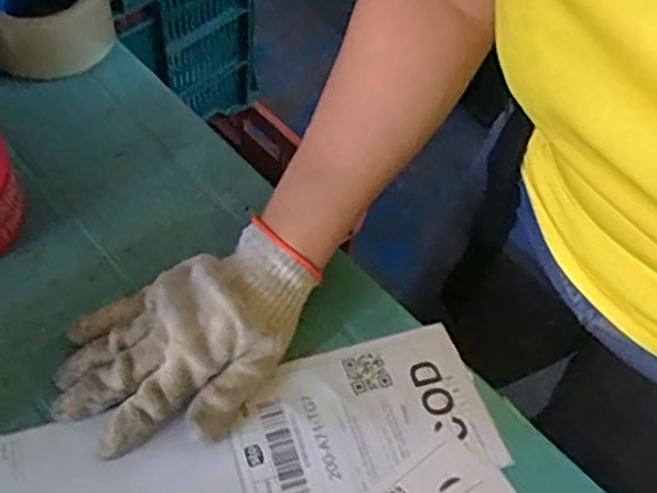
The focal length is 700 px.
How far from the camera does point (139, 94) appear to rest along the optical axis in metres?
0.566

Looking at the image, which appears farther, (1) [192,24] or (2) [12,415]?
(1) [192,24]

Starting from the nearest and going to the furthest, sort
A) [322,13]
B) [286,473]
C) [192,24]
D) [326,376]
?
1. [286,473]
2. [326,376]
3. [192,24]
4. [322,13]

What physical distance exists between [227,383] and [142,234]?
0.486 ft

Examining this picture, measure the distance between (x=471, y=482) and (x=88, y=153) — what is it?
0.351 m

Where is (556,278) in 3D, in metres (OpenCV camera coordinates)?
(0.154, 0.022, 0.485)

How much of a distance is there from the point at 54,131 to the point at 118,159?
0.053 m

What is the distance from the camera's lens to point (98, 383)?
392 mm

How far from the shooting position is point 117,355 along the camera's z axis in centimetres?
40.0

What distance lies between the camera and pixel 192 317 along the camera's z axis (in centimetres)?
39.9

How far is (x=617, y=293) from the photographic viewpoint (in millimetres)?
425

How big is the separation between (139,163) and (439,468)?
0.307 m

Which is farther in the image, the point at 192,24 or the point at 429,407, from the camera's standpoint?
the point at 192,24

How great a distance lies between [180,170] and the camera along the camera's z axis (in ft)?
1.726

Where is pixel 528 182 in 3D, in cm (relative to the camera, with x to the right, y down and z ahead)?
(12.9, -4.0, 46.5)

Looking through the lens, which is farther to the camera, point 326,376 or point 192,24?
point 192,24

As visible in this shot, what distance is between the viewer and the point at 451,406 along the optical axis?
42.3 cm

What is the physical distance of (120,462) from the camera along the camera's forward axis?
382 mm

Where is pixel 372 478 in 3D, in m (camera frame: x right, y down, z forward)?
(0.025, 0.131, 0.391)

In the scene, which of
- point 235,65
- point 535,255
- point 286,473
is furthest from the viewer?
point 235,65

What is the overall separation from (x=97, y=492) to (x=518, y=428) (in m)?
0.248

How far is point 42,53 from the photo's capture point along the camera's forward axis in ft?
1.804

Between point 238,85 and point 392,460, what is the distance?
791 mm
